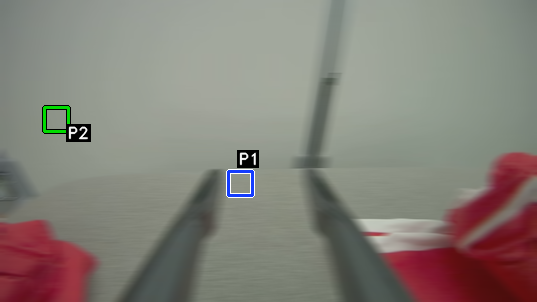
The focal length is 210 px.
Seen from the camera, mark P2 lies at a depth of 576 mm.
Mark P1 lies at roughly 334 mm from the camera.
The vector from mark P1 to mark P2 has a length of 650 mm.
